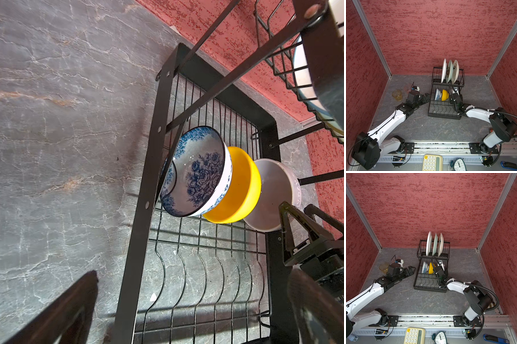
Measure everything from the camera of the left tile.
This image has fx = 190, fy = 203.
The separation between the fingertips and the blue-white bowl @ (197, 173) measures 21.3 cm.
